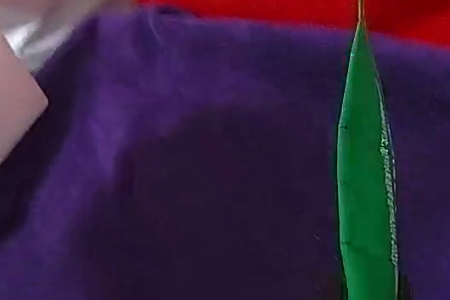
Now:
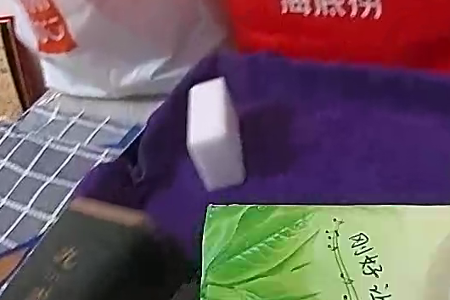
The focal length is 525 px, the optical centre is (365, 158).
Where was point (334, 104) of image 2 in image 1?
[254, 93]
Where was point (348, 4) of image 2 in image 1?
out of view
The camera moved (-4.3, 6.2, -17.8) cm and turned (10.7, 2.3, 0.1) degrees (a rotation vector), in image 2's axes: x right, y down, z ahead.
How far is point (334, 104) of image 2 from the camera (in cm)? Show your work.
In image 1: (254, 93)
Lens distortion: small
Without the rotation = (254, 93) rotated by (-10.7, -2.3, -0.1) degrees = (232, 191)
Shift in x = 232 - 334 = -102 px
Pixels from centre = 232 - 365 = -133 px
Depth = (focal length × move right - pixels from centre × move ahead) / shift = (525 × (-4.3) - (-133) × (-17.8)) / (-102) = (-2257.5 - 2367.4) / (-102) = -4624.9 / (-102) = 45.3 cm
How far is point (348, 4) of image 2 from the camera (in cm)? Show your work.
In image 1: out of view, so can't triangulate
Depth by eye ≈ 41.7 cm
